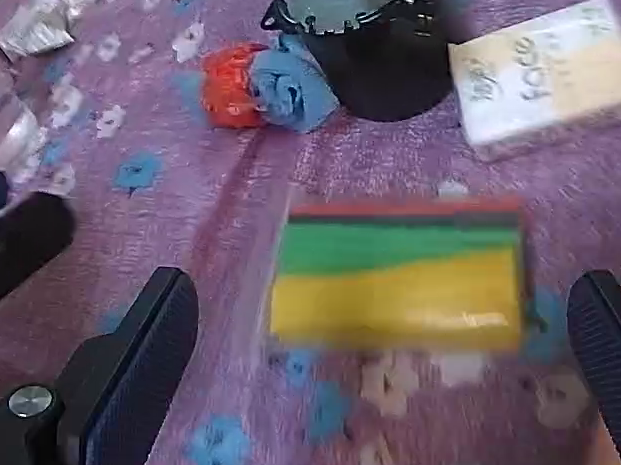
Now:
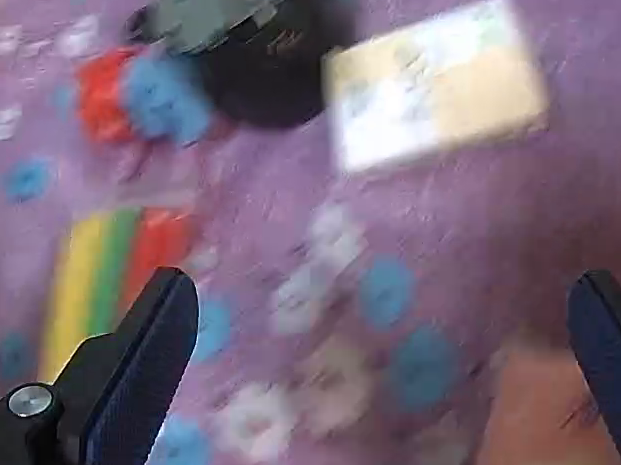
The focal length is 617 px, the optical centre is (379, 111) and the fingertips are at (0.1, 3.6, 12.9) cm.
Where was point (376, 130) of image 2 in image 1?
[497, 111]
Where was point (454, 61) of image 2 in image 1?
[567, 50]
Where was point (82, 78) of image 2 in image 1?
[206, 68]
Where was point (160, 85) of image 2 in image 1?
[285, 75]
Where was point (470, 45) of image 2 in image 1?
[581, 36]
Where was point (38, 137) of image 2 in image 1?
[145, 134]
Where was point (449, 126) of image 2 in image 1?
[564, 107]
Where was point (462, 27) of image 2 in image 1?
[573, 21]
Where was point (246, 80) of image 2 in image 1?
[368, 72]
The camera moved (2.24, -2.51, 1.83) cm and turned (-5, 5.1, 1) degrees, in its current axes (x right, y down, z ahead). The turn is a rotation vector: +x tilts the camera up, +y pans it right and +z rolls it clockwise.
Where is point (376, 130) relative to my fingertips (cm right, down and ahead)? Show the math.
Match in image 1: (497, 111)
Lens distortion: small
Without the rotation = (497, 111) rotated by (5, -5.1, -1) degrees = (441, 56)
Shift in y = 56 - 130 = -74 px
Pixels from centre = 56 - 111 = -55 px
Depth = (focal length × move down - pixels from centre × move ahead) / shift = (617 × (-2.51) - (-55) × 1.83) / (-74) = (-1548.67 - (-100.65)) / (-74) = -1448.02 / (-74) = 19.6 cm
Right of the camera = (x - centre x) × depth / focal length = (376 - 379) × 19.6 / 617 = -0.1 cm
Down from the camera = (y - centre y) × depth / focal length = (130 - 111) × 19.6 / 617 = 0.6 cm
From the fingertips = (right, down, depth) - fingertips = (-0.1, 0.6, 19.6) - (0.1, 3.6, 12.9) = (-0.2, -3.0, 6.7) cm
Between the fingers? no
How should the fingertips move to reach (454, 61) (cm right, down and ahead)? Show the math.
Match in image 1: (567, 50)
Lens distortion: small
Without the rotation = (567, 50) rotated by (5, -5.1, -1) degrees = (509, -6)
Shift in y = -6 - 61 = -67 px
Pixels from centre = -6 - 111 = -117 px
Depth = (focal length × move down - pixels from centre × move ahead) / shift = (617 × (-2.51) - (-117) × 1.83) / (-67) = (-1548.67 - (-214.11)) / (-67) = -1334.56 / (-67) = 19.9 cm
Right of the camera = (x - centre x) × depth / focal length = (454 - 379) × 19.9 / 617 = 2.4 cm
Down from the camera = (y - centre y) × depth / focal length = (61 - 111) × 19.9 / 617 = -1.6 cm
From the fingertips = (right, down, depth) - fingertips = (2.4, -1.6, 19.9) - (0.1, 3.6, 12.9) = (2.3, -5.2, 7.0) cm
Between the fingers? no
